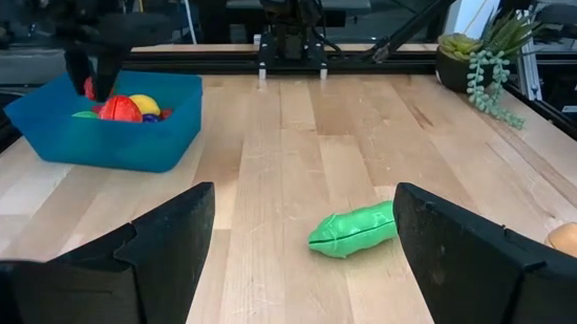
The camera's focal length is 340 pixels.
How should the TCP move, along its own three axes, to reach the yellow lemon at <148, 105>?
Shift 17.0 cm left, 5.0 cm down and 31.4 cm forward.
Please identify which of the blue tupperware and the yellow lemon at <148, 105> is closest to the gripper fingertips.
Should be the blue tupperware.
